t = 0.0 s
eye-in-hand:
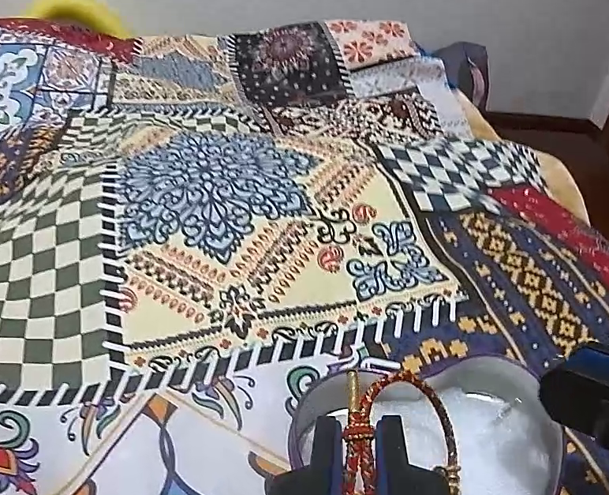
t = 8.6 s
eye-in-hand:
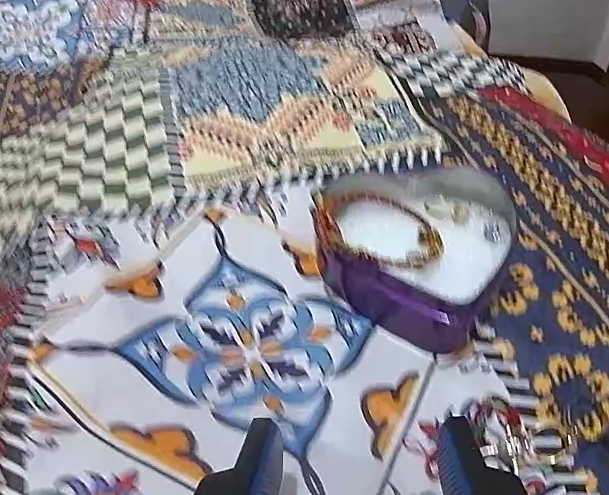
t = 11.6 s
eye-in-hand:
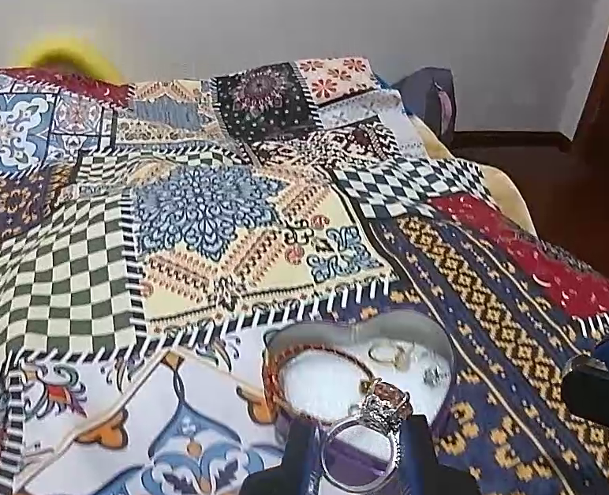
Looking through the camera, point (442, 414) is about 21.5 centimeters away.
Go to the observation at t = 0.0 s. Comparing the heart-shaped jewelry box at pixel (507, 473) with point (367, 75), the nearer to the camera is the heart-shaped jewelry box at pixel (507, 473).
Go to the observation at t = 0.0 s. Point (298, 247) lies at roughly 25.2 centimeters from the camera.
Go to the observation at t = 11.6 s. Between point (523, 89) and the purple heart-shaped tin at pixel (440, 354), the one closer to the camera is the purple heart-shaped tin at pixel (440, 354).
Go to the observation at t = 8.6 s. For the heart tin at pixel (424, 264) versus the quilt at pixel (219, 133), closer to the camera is the heart tin.
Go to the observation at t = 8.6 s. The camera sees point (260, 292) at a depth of 23.5 centimeters.
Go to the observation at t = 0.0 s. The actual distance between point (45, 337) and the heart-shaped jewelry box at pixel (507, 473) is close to 21.1 centimeters.
